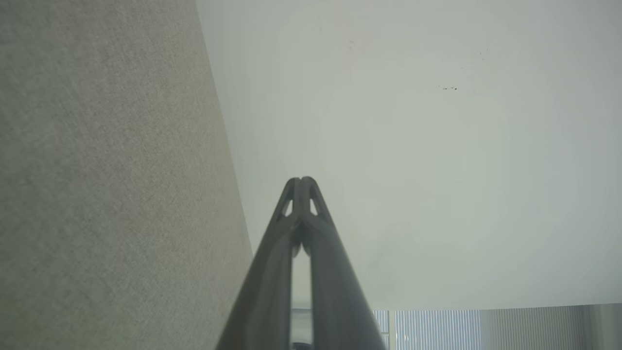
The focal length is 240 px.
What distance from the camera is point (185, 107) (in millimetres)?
255

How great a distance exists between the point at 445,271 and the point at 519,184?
1.543ft

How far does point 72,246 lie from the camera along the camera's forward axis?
136 mm

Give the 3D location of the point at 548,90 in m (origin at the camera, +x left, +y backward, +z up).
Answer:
(-0.598, -0.557, 0.190)

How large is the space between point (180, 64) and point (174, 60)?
0.034 ft

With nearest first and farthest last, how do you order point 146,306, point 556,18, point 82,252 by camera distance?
1. point 82,252
2. point 146,306
3. point 556,18

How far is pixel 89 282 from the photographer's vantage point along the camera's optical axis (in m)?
0.147

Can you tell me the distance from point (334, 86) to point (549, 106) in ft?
1.857

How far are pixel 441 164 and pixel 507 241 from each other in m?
0.515

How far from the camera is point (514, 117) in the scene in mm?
605

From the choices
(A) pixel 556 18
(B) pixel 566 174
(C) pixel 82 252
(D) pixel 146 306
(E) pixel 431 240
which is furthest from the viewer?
(E) pixel 431 240

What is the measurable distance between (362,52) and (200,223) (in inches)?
18.77

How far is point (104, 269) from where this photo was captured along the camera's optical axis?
0.158 meters

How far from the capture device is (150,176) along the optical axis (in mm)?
201

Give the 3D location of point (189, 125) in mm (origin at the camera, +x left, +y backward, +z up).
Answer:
(133, -264, 47)

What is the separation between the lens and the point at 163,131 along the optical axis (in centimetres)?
21.8

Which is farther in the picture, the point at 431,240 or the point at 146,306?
the point at 431,240

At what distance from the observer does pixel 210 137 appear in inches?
12.53

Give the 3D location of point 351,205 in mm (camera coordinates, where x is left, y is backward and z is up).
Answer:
(-144, -798, -129)

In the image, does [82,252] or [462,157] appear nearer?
[82,252]

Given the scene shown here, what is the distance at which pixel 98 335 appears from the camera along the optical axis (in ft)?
0.501

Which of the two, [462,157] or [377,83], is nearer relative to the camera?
[377,83]

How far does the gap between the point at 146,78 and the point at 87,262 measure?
5.71 inches
